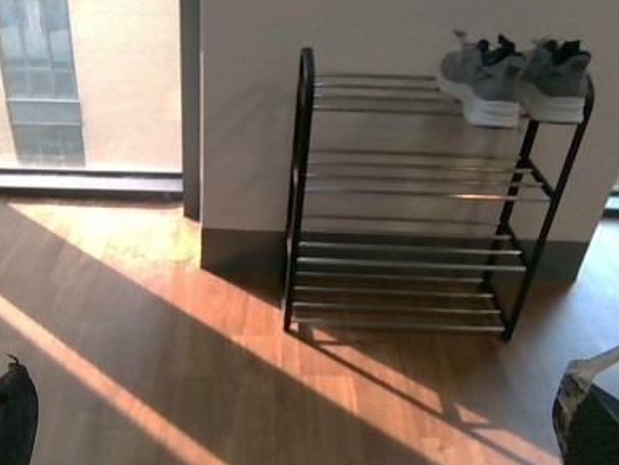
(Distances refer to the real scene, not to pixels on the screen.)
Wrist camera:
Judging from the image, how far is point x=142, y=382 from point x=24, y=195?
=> Looks like 0.77 m.
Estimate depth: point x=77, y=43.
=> 1.48 m.
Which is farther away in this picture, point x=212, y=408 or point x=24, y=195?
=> Point x=24, y=195.
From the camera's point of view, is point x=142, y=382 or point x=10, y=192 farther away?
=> That's point x=10, y=192.
